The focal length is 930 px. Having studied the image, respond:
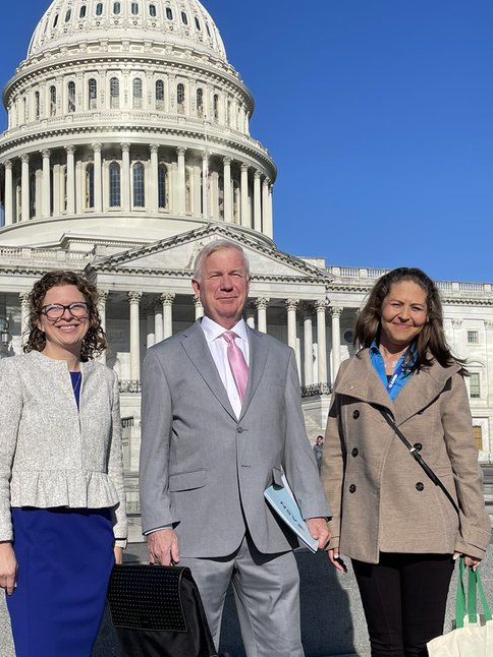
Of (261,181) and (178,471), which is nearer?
(178,471)

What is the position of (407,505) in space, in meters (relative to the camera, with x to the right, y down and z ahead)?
(0.76, 0.84, 4.36)

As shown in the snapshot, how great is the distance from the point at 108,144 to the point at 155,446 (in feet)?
231

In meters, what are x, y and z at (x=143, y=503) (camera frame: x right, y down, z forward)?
(-0.48, 0.82, 4.33)

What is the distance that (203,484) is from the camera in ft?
14.3

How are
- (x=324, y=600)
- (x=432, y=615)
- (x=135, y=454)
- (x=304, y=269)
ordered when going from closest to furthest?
(x=432, y=615), (x=324, y=600), (x=135, y=454), (x=304, y=269)

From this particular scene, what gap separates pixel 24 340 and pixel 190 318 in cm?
6275

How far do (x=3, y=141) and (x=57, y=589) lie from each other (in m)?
76.9

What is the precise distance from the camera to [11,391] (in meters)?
4.17

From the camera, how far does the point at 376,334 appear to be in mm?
4778

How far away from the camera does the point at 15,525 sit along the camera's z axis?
407cm

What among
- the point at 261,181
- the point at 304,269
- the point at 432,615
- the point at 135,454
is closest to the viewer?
the point at 432,615

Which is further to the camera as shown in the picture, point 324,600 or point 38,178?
point 38,178

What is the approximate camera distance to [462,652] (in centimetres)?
414

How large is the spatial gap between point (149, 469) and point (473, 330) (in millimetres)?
73047

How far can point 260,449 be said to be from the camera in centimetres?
446

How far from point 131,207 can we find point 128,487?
5255 cm

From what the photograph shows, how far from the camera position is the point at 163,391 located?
14.6 ft

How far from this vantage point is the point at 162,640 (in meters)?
4.01

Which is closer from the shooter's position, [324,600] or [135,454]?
[324,600]

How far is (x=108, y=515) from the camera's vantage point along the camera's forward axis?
169 inches

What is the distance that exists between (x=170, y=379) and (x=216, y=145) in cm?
7173

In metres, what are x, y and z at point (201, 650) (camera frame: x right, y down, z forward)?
(-0.20, 1.40, 4.00)
